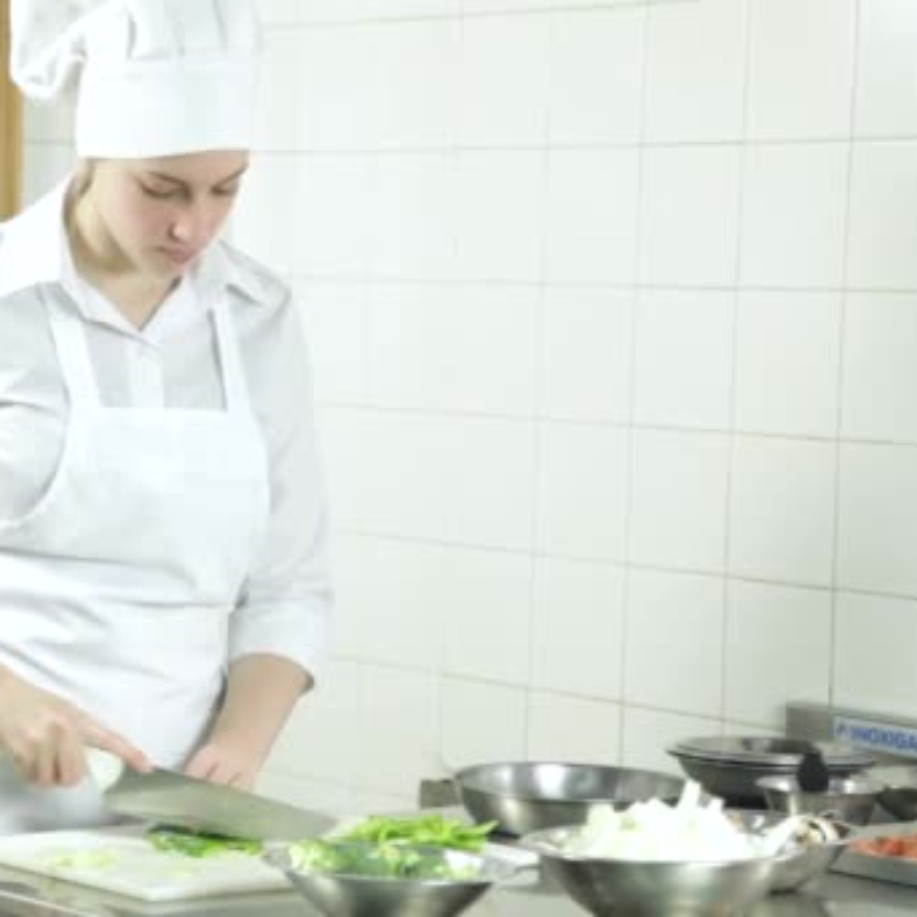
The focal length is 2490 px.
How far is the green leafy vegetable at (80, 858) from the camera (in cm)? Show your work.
Edges: (53, 860), (116, 860)
Actual size: about 5.2 cm
Apparent size = 116 - 53 = 63 px
Distance = focal length * actual size / apparent size = 2490 * 5.2 / 63 = 205.5 cm
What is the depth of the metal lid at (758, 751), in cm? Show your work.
Edges: (672, 743), (873, 761)
Actual size: about 21.1 cm
Apparent size = sqrt((873 - 672)^2 + (761 - 743)^2) = 202 px
Distance = focal length * actual size / apparent size = 2490 * 21.1 / 202 = 260.1 cm
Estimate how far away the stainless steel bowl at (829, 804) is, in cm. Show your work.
Edges: (758, 787), (880, 787)
Actual size: about 11.0 cm
Apparent size = 880 - 758 = 122 px
Distance = focal length * actual size / apparent size = 2490 * 11.0 / 122 = 224.5 cm
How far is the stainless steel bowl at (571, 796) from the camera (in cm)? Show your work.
Edges: (455, 789), (681, 789)
Actual size: about 20.5 cm
Apparent size = 681 - 455 = 226 px
Distance = focal length * actual size / apparent size = 2490 * 20.5 / 226 = 225.9 cm
